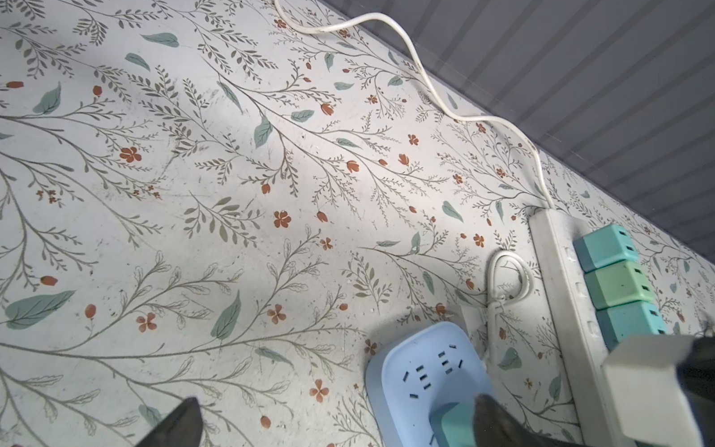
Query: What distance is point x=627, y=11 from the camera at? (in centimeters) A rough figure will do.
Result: 42 cm
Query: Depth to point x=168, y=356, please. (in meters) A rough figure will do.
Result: 0.19 m
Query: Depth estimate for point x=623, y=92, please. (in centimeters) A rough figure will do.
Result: 49 cm
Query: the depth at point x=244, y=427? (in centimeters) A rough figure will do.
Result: 19 cm
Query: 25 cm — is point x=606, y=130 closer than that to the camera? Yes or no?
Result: No
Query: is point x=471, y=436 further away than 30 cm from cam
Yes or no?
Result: No
